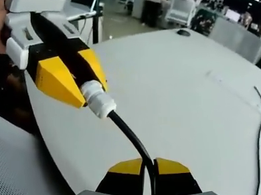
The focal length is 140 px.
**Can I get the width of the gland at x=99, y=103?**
0.02 m

